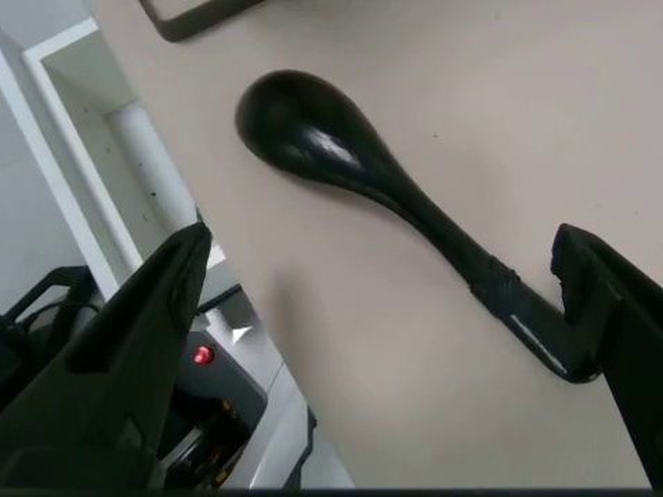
How far off is the point at (500, 275) from the black spoon at (369, 174)? Tell me briefly. -> Best guess: 2.3 in.
Camera distance of the point at (500, 275)? Tell me briefly. -> That's 6.1 in.
Report the depth difference of the point at (76, 303) with respect to the black spoon at (369, 174). Tell me briefly. -> 22.4 in more distance.
Let me know the depth of the point at (660, 449). Tell me briefly. -> Maybe 3.0 in.
depth from camera for the point at (6, 53)
Tell me briefly. -> About 19.4 in from the camera.
Is distance camera to the point at (247, 138) smaller than 3 in? -> No.
Estimate the camera's range to the point at (445, 398). Tell me briefly. -> 6.4 in from the camera.
What's the straight distance from the point at (76, 303) over to the point at (445, 398)? Tell me briefly. -> Somewhere around 28.1 in.
